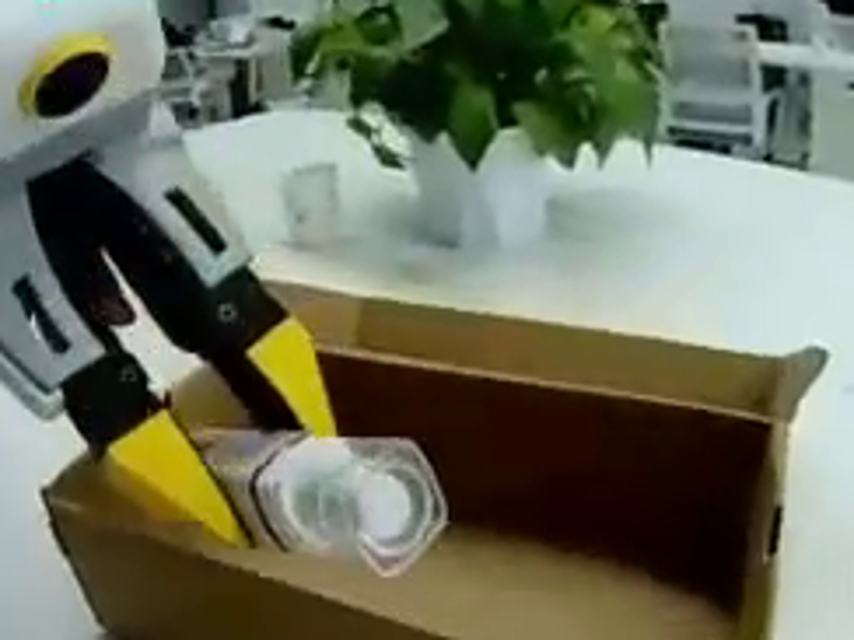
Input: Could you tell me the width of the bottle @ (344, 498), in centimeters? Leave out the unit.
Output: 2.9
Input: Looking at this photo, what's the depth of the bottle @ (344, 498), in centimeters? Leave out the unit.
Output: 17.0
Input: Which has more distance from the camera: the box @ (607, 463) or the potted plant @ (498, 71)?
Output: potted plant
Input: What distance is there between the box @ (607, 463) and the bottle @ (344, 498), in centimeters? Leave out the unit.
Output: 20.3
